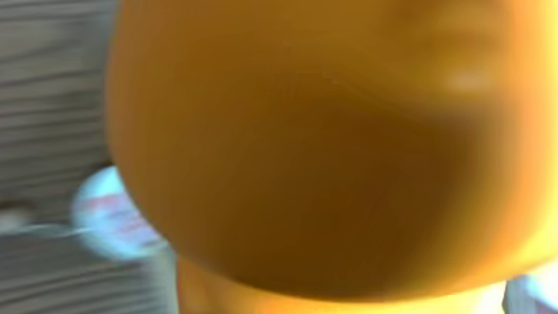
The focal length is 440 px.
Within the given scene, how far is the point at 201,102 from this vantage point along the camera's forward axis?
0.203ft

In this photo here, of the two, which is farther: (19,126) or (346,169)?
(19,126)

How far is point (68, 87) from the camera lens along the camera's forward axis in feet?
0.761

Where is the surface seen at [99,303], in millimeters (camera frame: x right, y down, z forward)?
(-96, 80, 250)

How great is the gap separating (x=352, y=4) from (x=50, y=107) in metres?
0.213

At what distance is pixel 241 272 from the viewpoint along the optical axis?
0.208 feet

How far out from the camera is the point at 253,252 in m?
0.062

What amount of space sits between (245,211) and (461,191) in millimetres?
29

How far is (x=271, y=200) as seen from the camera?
0.060m

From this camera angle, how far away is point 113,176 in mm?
234

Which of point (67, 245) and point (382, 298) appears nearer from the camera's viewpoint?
point (382, 298)

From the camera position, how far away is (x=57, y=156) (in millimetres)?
236

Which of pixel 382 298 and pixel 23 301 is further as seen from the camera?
pixel 23 301

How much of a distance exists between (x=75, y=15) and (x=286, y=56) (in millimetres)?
203

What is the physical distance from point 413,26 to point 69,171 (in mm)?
220

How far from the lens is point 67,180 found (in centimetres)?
23.9

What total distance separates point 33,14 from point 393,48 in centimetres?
21.9

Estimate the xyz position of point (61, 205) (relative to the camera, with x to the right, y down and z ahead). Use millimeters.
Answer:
(-109, 25, 240)

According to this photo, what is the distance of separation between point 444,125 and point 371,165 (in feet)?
0.036

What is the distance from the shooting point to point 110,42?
0.761 feet

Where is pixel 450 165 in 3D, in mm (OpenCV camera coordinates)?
(23, 1, 55)
